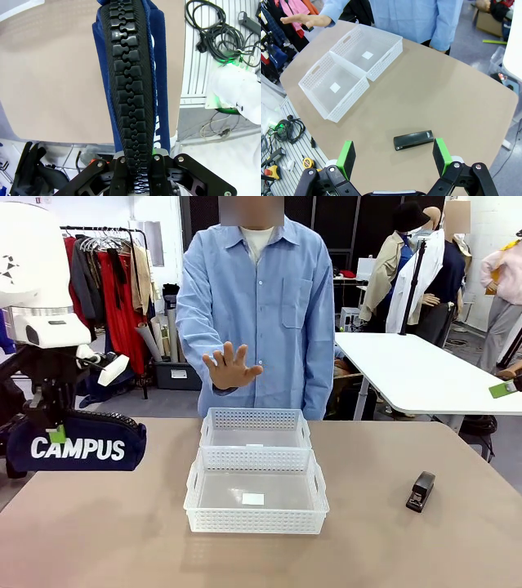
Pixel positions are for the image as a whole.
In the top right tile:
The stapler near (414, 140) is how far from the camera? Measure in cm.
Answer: It's 40.1 cm away.
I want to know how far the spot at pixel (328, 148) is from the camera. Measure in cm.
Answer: 49.3 cm.
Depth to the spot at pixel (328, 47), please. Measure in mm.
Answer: 782 mm from the camera.
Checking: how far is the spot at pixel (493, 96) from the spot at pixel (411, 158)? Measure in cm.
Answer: Around 35.3 cm.
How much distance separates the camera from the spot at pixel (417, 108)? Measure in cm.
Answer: Approximately 48.6 cm.
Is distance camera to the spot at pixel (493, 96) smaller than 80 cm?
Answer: yep
